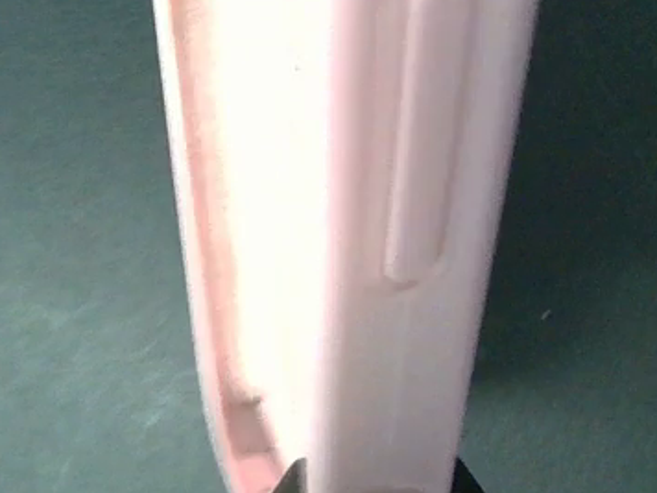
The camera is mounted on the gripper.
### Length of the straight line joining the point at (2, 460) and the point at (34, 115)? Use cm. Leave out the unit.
8.4

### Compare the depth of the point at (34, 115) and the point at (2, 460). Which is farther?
point at (2, 460)

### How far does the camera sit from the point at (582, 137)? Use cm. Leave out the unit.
11.1

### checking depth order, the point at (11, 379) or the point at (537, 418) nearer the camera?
point at (537, 418)

